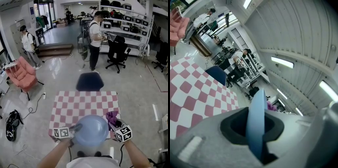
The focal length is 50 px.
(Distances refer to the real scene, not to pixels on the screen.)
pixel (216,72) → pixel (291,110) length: 619 cm
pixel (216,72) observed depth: 67 cm
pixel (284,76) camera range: 307 cm
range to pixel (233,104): 55 cm
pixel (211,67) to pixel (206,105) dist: 62 cm
